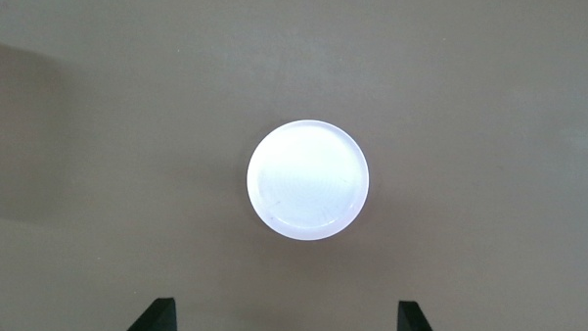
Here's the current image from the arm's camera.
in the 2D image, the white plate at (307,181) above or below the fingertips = above
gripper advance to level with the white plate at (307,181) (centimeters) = 42.7
